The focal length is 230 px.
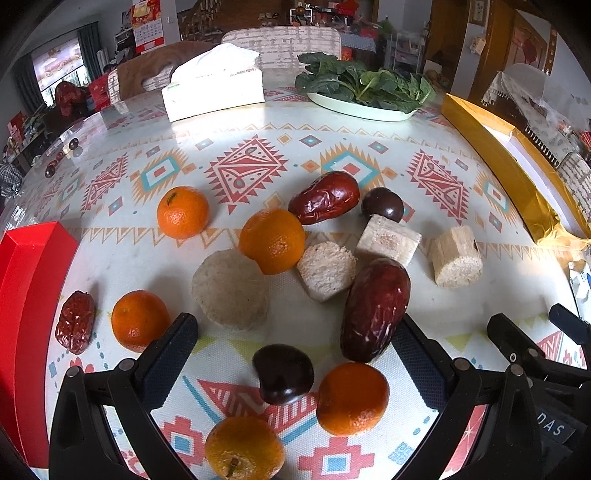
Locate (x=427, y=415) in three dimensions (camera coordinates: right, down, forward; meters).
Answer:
(0.072, 0.090, 0.082)

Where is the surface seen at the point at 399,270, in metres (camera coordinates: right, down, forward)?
(0.048, 0.010, 0.096)

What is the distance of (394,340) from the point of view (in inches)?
3.89

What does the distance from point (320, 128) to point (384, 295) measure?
8.22 inches

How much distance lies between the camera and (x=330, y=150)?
0.202m

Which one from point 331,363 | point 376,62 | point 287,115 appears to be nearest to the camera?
point 331,363

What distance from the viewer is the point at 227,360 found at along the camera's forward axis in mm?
104

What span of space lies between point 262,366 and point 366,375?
0.140 ft

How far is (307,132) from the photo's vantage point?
0.223m

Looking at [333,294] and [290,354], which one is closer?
[290,354]

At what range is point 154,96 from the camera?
0.381m

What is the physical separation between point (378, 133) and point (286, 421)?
28.0cm

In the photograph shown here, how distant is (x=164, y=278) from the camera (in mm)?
128

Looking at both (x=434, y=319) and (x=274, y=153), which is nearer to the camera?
(x=434, y=319)

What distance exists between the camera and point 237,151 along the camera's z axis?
0.201 metres

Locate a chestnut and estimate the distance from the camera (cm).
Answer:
(283,373), 8.2 cm

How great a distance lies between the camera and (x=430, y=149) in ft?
0.715

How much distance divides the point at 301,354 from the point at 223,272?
1.93 inches
